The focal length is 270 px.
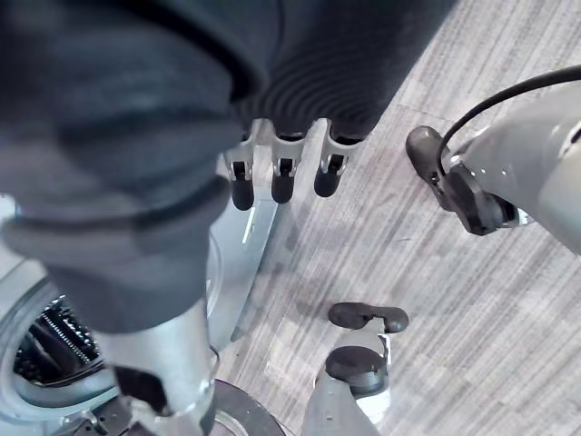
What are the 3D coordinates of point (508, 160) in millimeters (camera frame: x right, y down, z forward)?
(204, -62, 245)

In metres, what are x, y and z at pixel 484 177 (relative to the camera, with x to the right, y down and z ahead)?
(0.209, -0.053, 0.283)

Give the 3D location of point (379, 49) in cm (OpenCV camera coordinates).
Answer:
(2.2, -4.1, 6.3)

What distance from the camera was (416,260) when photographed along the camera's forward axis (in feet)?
2.074

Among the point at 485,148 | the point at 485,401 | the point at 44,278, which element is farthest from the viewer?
the point at 485,401

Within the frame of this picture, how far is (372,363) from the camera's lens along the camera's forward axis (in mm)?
386

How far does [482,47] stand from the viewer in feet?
1.730

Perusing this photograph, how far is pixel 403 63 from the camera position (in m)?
0.070

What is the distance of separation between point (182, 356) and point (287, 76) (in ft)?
0.229

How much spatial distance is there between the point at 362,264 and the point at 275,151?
23.29 inches

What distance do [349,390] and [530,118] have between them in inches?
14.08

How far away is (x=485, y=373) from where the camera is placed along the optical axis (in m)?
0.598

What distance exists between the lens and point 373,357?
1.308ft

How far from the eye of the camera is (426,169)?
56.6 centimetres

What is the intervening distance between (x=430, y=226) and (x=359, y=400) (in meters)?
0.408

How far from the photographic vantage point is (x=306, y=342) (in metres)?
0.787

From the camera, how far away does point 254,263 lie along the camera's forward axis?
772 millimetres

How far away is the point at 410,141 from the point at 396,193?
0.116 metres

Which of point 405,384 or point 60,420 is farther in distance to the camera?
point 405,384

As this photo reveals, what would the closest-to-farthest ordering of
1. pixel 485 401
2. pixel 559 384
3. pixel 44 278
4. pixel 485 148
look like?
pixel 485 148, pixel 44 278, pixel 559 384, pixel 485 401

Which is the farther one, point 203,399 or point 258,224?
point 258,224

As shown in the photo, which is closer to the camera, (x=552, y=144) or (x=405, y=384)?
(x=552, y=144)

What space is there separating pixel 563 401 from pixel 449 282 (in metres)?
0.318
